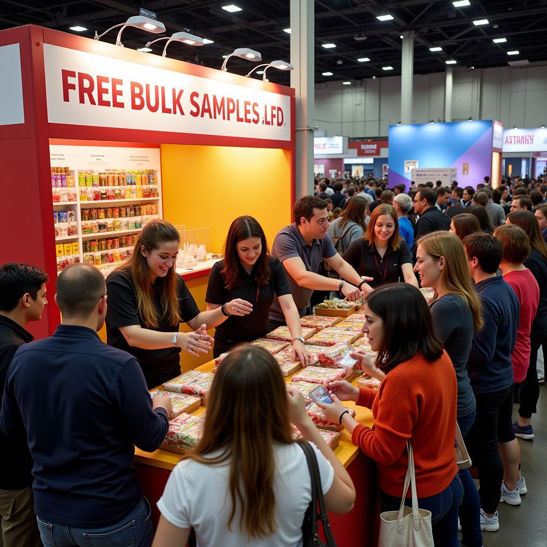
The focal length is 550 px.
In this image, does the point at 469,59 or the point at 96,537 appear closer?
the point at 96,537

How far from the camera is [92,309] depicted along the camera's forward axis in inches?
73.0

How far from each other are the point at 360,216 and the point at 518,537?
13.5 ft

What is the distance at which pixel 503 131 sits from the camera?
830 inches

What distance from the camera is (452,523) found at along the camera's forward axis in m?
2.29

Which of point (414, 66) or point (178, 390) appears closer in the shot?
point (178, 390)

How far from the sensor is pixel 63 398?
172 cm

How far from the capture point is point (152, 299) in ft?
9.48

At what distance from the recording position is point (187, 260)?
6.09 meters

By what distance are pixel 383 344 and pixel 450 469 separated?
22.8 inches

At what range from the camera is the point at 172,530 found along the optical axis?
138 cm

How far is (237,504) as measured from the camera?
1339mm

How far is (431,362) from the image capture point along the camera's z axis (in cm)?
196

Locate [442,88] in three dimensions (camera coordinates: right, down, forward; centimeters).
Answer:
(735, -805, 2402)

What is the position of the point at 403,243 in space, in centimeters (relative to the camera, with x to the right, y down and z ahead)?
(106, -24, 452)

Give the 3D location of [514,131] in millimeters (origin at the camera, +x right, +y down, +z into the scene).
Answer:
(9030, -5342, 20719)

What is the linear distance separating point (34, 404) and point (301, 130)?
222 inches

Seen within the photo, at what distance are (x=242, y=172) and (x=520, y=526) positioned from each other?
480 cm

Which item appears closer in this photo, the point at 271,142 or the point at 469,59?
the point at 271,142

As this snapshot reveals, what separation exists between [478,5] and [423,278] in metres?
13.6

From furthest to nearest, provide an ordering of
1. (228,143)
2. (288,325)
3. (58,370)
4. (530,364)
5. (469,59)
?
(469,59)
(228,143)
(530,364)
(288,325)
(58,370)

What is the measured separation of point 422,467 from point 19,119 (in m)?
3.25

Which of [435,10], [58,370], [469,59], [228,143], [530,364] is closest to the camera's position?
[58,370]
